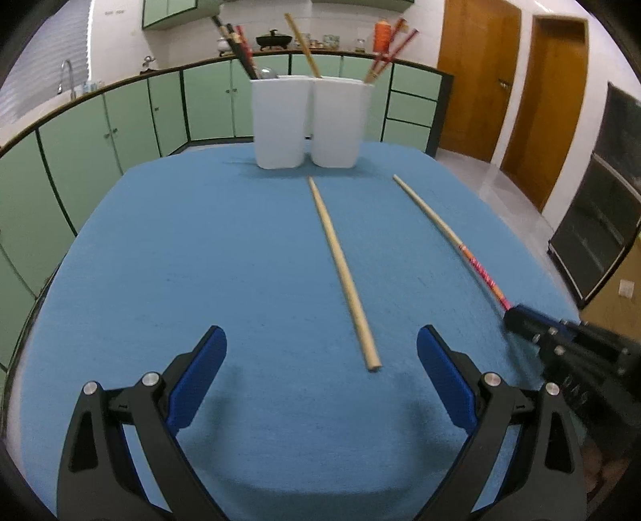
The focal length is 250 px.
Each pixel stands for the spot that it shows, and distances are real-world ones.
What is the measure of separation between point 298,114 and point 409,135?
176.5 cm

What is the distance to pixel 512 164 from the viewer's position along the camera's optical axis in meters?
1.927

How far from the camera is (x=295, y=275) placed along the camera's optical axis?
0.180m

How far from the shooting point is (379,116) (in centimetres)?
157.7

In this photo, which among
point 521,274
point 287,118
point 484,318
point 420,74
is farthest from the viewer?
point 420,74

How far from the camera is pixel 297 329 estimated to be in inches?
5.85

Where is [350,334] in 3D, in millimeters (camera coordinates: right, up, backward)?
(17, -44, -148)

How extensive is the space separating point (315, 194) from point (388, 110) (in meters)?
1.731

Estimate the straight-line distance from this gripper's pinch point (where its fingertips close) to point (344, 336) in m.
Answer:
0.024

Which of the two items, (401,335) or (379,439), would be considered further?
(401,335)

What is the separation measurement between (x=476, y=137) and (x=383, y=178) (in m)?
2.610

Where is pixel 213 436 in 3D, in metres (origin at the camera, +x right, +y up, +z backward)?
(-0.057, -0.091, -0.097)

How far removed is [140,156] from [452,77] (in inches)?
89.70

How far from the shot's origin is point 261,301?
0.161 m

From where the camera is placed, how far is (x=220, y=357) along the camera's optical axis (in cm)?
10.5

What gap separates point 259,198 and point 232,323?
151 millimetres

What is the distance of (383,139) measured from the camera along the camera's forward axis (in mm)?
1710

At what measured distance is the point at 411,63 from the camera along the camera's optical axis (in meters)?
1.225

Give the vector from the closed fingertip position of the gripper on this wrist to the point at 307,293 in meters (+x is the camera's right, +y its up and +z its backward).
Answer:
(-0.010, 0.014, -0.038)

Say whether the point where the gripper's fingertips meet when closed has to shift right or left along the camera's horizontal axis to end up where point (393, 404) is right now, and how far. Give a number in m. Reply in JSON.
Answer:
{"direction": "right", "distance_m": 0.040}

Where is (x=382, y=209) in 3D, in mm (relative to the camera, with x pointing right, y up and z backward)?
(63, 57, -250)

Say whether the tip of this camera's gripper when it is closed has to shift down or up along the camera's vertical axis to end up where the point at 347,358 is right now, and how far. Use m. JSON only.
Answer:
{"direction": "down", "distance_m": 0.021}

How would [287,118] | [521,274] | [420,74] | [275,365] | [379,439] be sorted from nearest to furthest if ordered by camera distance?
[379,439] → [275,365] → [521,274] → [287,118] → [420,74]

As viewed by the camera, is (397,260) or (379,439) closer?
(379,439)

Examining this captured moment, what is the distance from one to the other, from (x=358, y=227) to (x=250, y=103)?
6.241 ft

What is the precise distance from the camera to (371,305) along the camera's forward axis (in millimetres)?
165

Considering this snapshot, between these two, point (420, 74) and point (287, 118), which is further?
point (420, 74)
